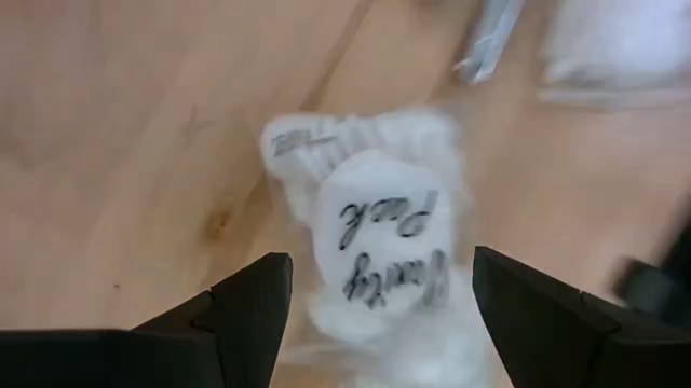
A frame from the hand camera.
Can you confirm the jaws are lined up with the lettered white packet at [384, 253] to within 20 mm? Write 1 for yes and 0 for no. 1
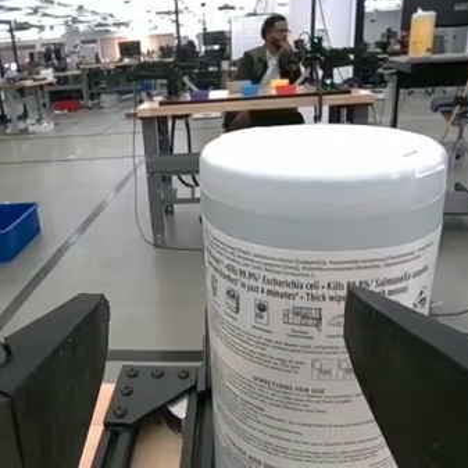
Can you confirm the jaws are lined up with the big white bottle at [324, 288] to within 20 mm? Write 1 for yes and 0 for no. 0
